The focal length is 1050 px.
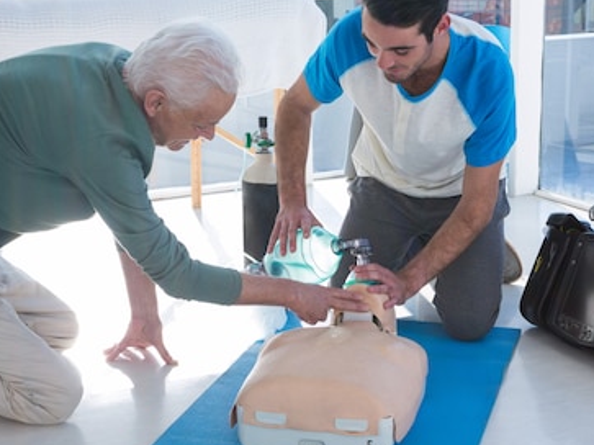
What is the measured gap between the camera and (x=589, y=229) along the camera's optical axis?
101 inches

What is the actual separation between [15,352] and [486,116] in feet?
3.70

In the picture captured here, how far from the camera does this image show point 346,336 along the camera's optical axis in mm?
2079

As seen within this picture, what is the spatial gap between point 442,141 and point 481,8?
212 centimetres

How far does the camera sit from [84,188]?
6.36 ft

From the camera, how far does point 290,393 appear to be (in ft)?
6.36

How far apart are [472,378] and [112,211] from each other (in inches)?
36.8

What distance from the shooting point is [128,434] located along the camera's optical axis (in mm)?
2111

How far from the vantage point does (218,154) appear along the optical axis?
4.50m

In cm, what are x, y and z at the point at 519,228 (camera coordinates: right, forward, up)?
(78, 369, -2)

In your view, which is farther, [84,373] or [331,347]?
[84,373]

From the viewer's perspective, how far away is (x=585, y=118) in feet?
13.4

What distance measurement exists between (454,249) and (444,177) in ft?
0.84

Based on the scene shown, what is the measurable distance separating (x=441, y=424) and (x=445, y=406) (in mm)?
96

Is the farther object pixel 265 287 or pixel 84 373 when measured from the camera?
pixel 84 373

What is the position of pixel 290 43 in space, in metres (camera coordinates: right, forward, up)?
(-0.02, 3.69, 0.63)

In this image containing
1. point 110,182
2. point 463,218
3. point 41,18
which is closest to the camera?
point 110,182

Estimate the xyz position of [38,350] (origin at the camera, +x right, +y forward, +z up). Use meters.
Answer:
(-0.54, 2.16, -0.27)

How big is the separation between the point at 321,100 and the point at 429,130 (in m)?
0.30

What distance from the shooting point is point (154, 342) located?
2.49 metres

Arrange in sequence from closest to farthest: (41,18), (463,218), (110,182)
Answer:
(110,182)
(463,218)
(41,18)

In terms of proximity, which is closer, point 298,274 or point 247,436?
point 247,436

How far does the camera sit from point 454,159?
254 cm
